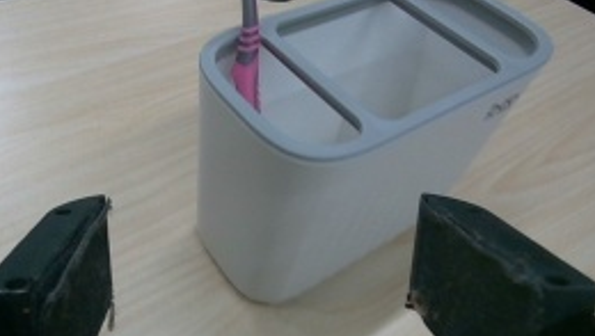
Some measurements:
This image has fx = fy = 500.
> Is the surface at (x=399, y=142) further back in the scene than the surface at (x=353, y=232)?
Nope.
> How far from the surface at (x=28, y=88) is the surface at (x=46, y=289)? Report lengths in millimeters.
300
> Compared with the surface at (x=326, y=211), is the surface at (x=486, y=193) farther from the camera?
Yep.
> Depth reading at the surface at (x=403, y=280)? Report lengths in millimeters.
276
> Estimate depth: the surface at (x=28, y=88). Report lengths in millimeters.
317
